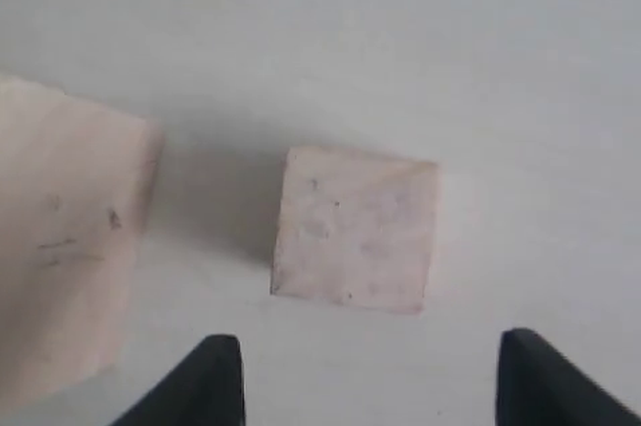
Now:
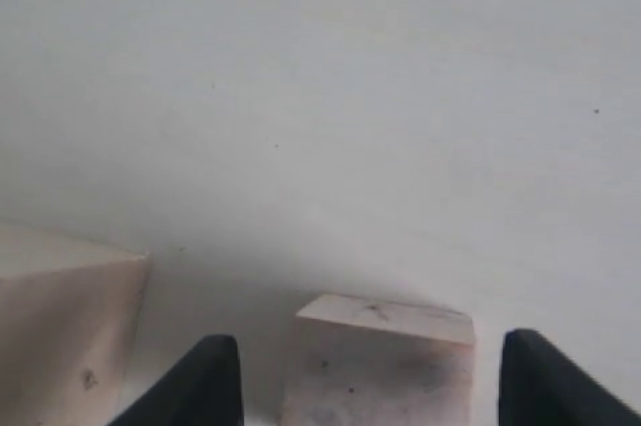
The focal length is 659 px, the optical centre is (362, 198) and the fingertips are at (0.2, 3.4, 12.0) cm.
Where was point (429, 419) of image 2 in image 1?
[402, 226]
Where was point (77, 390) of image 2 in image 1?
[104, 224]
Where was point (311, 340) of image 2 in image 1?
[302, 165]
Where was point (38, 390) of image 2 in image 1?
[74, 209]
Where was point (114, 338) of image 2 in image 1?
[133, 193]
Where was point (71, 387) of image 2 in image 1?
[99, 219]
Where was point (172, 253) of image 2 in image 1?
[182, 129]
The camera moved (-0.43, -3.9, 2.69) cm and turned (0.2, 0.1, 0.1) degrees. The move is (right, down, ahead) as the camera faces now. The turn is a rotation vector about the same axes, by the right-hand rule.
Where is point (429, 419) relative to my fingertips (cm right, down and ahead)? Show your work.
Match in image 1: (402, 226)
Lens distortion: small
Without the rotation = (402, 226) rotated by (-0.2, -0.1, -0.1) degrees = (401, 228)
Disparity in y = 228 - 419 = -191 px
Pixels from centre = 228 - 198 = 30 px
Depth = (focal length * move down - pixels from centre * move ahead) / disparity = (659 * (-3.9) - 30 * 2.69) / (-191) = (-2570.1 - 80.7) / (-191) = -2650.8 / (-191) = 13.9 cm
Right of the camera = (x - centre x) * depth / focal length = (429 - 362) * 13.9 / 659 = 1.4 cm
Down from the camera = (y - centre y) * depth / focal length = (419 - 198) * 13.9 / 659 = 4.7 cm
From the fingertips = (right, down, depth) - fingertips = (1.4, 4.7, 13.9) - (0.2, 3.4, 12.0) = (1.2, 1.3, 1.9) cm
Between the fingers? no
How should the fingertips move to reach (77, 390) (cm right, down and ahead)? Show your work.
Match in image 1: (104, 224)
Lens distortion: small
Without the rotation = (104, 224) rotated by (-0.2, -0.1, -0.1) degrees = (103, 227)
Disparity in y = 227 - 390 = -163 px
Pixels from centre = 227 - 198 = 29 px
Depth = (focal length * move down - pixels from centre * move ahead) / disparity = (659 * (-3.9) - 29 * 2.69) / (-163) = (-2570.1 - 78.01) / (-163) = -2648.11 / (-163) = 16.2 cm
Right of the camera = (x - centre x) * depth / focal length = (77 - 362) * 16.2 / 659 = -7.0 cm
Down from the camera = (y - centre y) * depth / focal length = (390 - 198) * 16.2 / 659 = 4.7 cm
From the fingertips = (right, down, depth) - fingertips = (-7.0, 4.7, 16.2) - (0.2, 3.4, 12.0) = (-7.2, 1.3, 4.2) cm
Between the fingers? no
